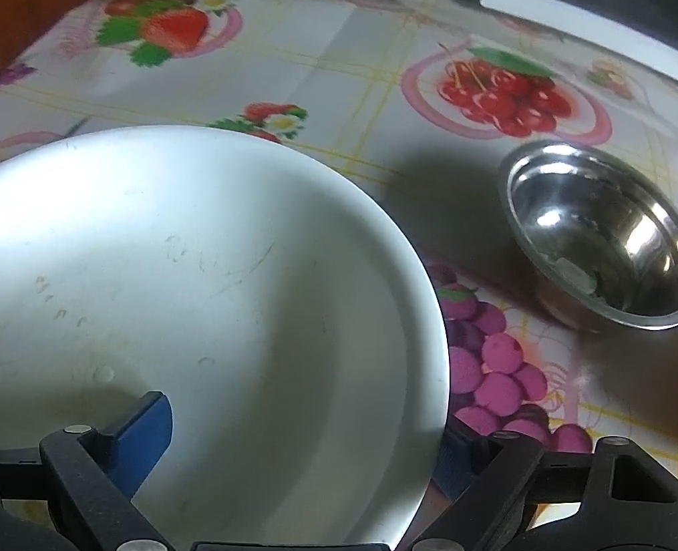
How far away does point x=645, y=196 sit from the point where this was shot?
approximately 26.0 centimeters
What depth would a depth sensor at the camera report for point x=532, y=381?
approximately 22.7 centimeters
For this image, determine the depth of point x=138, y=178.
approximately 17.8 centimeters
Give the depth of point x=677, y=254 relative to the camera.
approximately 24.0 centimeters
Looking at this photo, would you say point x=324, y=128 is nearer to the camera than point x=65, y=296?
nope
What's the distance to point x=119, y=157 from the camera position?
approximately 17.6 centimeters
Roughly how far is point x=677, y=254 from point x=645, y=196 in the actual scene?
approximately 4.1 centimeters
